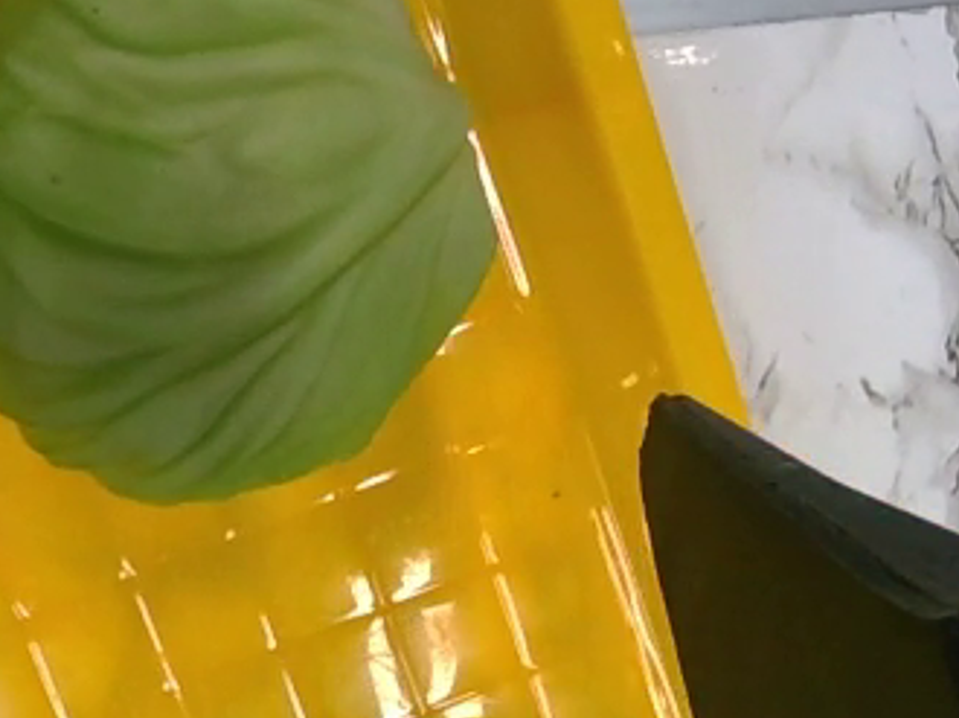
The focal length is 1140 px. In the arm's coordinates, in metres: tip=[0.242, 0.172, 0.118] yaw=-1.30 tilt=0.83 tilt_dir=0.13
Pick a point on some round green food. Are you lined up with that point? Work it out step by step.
Round green food: pixel (207, 231)
Where the gripper would land if lowered vertically: (282, 396)
Gap right in the image ~ -0.012 m
Gap up in the image ~ 0.025 m
Image right, in the arm's axes = (cos(yaw), sin(yaw)) = (cos(-1.30), sin(-1.30)) = (0.267, -0.964)
Image up, in the arm's axes = (-sin(yaw), cos(yaw)) = (0.964, 0.267)
Move = gap right * image right + gap up * image up = -0.012 * (0.267, -0.964) + 0.025 * (0.964, 0.267) = (0.021, 0.018) m
New position = tip + move = (0.242, 0.172) + (0.021, 0.018) = (0.263, 0.190) m
Distance to move = sqrt(0.021**2 + 0.018**2) = 0.028 m
Lined up (within 0.02 m)? 0.028 >= 0.02, so no
